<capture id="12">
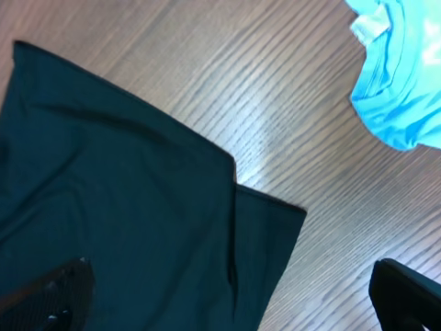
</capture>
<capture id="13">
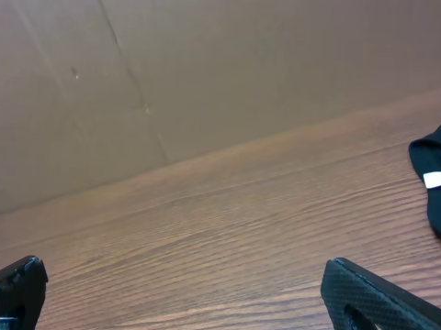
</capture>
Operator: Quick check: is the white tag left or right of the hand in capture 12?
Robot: Right.
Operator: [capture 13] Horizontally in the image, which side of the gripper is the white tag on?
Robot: Right.
